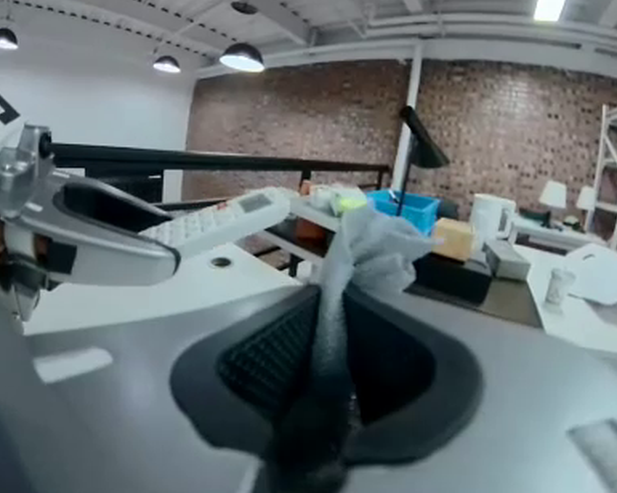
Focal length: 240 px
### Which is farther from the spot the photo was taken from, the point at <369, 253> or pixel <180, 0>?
Pixel <180, 0>

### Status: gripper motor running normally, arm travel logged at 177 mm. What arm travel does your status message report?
The reported arm travel is 177 mm.

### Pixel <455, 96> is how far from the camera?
1.94 metres

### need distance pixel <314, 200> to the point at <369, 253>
0.79 metres

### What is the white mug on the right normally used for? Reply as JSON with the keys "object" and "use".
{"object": "white mug", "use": "holding drinks such as coffee or tea"}

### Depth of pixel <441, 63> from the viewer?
1.89 metres

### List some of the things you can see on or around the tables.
Remote-like device, blue bin, black lamp, mug, boxes

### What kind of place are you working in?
An indoor room with a brick wall

